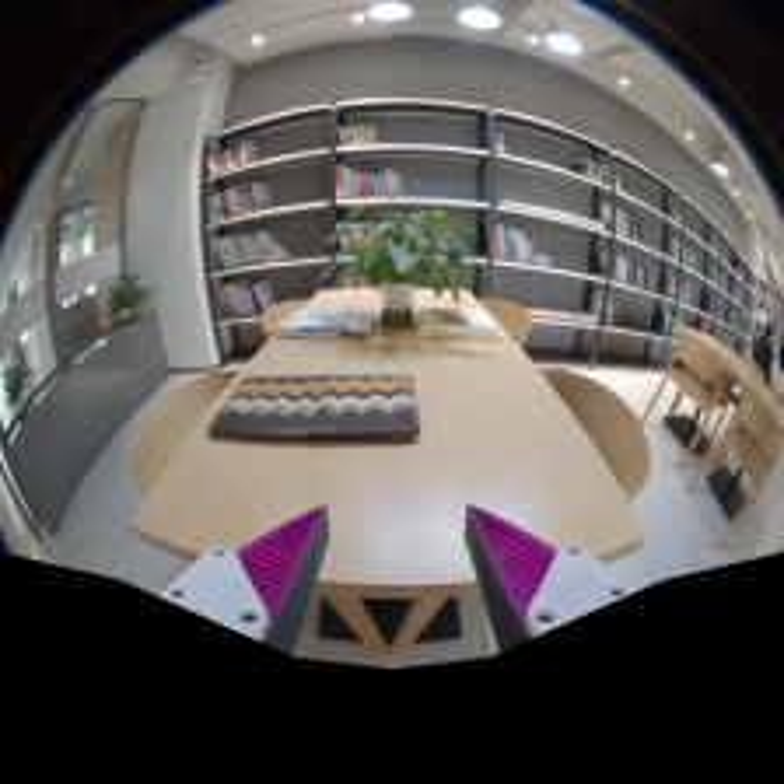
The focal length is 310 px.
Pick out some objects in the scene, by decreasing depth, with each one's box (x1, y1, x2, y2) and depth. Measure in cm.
- wooden chair: [259, 298, 308, 336]; 119.9 cm
- wooden chair: [480, 298, 532, 346]; 116.1 cm
- book: [416, 308, 500, 340]; 78.8 cm
- green potted plant: [318, 196, 476, 329]; 66.2 cm
- wooden chair: [542, 371, 651, 500]; 60.6 cm
- wooden chair: [133, 371, 238, 497]; 52.9 cm
- folded zigzag patterned cloth: [210, 374, 420, 441]; 48.7 cm
- light wooden table: [133, 329, 644, 651]; 44.1 cm

